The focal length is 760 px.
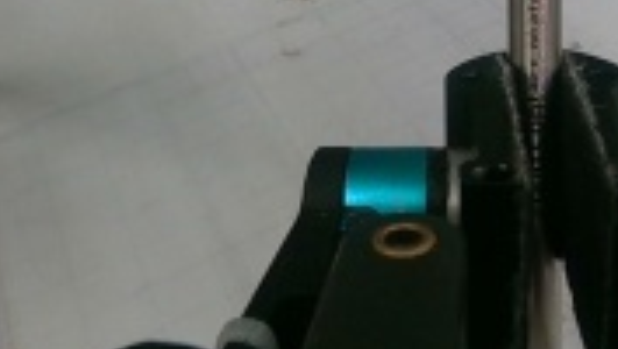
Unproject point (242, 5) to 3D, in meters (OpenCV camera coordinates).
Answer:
(-0.034, -0.091, 0.412)

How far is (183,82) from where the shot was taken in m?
0.374

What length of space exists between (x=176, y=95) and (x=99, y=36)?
3.06 inches

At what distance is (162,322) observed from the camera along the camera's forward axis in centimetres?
28.1

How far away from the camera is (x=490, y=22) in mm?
361

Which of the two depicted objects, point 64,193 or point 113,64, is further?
point 113,64

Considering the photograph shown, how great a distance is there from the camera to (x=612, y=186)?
71mm

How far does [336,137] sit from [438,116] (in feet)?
0.144

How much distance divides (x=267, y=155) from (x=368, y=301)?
0.874 feet

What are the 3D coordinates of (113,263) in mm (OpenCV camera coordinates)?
(-70, 32, 306)

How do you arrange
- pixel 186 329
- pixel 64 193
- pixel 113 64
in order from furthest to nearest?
pixel 113 64 > pixel 64 193 > pixel 186 329

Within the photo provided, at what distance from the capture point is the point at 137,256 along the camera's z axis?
304 millimetres

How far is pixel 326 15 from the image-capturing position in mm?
390

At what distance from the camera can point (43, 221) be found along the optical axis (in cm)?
33.0

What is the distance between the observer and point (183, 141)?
1.132ft

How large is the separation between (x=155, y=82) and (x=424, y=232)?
1.059 ft

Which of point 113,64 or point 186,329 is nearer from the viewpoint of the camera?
point 186,329

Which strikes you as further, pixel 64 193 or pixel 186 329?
pixel 64 193

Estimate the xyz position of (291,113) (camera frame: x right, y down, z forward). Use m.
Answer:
(-0.007, -0.028, 0.343)

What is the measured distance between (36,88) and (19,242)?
0.327 ft

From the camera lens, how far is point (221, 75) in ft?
1.222

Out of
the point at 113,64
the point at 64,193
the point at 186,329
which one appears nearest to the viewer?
the point at 186,329

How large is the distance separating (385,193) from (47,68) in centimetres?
35.4
